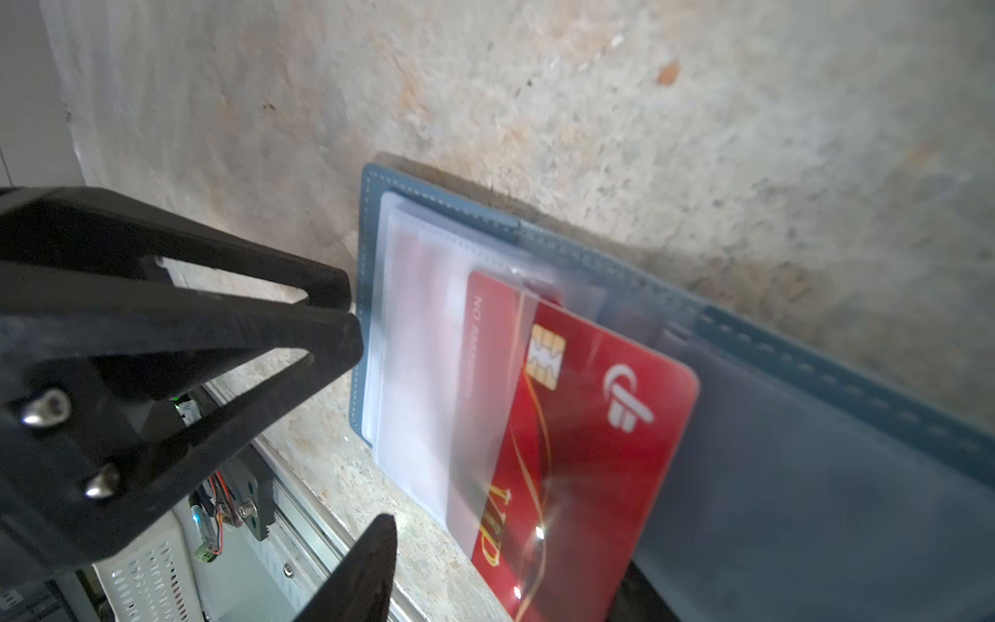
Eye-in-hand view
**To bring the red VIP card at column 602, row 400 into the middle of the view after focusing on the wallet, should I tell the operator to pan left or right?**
left

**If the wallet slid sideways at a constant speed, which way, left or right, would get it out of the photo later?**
left

